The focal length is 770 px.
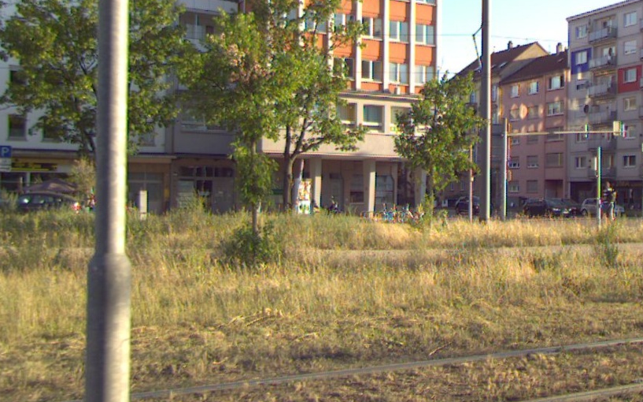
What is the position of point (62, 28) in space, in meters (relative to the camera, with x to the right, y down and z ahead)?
(-13.50, -8.76, 42.36)

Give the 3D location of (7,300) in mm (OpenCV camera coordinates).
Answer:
(-3919, 1204, 10310)

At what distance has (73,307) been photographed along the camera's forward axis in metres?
10.1

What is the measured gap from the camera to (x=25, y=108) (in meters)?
50.6

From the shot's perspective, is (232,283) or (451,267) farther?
(451,267)

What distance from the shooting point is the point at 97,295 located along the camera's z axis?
10.6 meters

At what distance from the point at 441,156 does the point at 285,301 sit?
43.1 feet

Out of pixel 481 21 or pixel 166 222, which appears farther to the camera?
pixel 481 21

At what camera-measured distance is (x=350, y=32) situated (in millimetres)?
44792

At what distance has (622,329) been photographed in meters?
8.18

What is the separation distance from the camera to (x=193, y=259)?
13.9 m

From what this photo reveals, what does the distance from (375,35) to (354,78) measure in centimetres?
333

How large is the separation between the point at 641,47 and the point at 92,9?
7860cm

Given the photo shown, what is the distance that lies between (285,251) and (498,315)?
665 cm

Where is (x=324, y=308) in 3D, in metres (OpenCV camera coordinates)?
(0.07, 1.23, 9.29)

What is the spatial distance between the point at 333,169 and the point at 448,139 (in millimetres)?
38403

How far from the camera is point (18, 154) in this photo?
164ft

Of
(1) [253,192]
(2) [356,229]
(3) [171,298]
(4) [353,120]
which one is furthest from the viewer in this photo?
(4) [353,120]

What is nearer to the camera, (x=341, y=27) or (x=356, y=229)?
(x=356, y=229)

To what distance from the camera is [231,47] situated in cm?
1424

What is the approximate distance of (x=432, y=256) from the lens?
15377mm

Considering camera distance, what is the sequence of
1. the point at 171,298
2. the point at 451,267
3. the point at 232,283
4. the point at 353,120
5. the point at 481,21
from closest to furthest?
1. the point at 171,298
2. the point at 232,283
3. the point at 451,267
4. the point at 481,21
5. the point at 353,120

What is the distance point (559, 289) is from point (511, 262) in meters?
2.86
